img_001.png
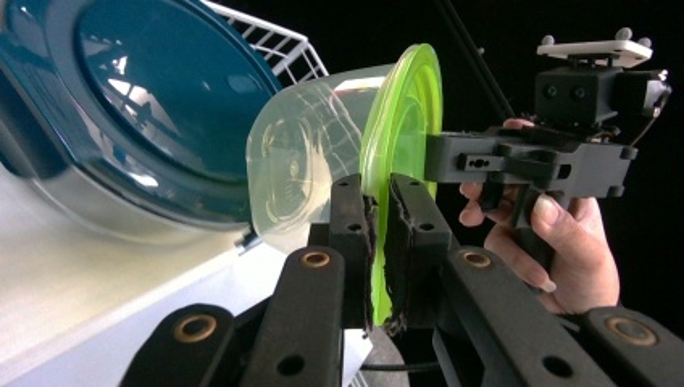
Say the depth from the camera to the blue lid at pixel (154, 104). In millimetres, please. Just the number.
153
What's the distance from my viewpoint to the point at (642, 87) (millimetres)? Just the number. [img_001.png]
197
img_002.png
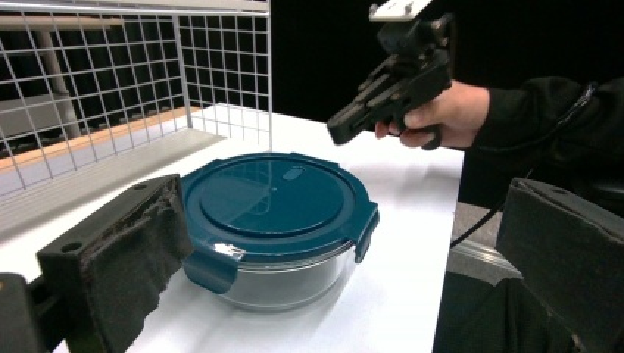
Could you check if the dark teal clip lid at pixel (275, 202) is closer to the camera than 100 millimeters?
nope
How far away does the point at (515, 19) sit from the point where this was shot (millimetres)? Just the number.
876
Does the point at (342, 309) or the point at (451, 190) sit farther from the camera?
point at (451, 190)
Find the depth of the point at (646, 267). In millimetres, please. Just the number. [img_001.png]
998
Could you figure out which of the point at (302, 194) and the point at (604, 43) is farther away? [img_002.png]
point at (604, 43)
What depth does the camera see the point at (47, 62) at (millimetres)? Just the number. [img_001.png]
120
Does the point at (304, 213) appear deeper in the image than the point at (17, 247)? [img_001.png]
nope
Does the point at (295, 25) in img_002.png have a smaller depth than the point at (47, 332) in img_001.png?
nope
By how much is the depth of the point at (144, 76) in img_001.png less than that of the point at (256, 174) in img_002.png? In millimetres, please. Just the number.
114
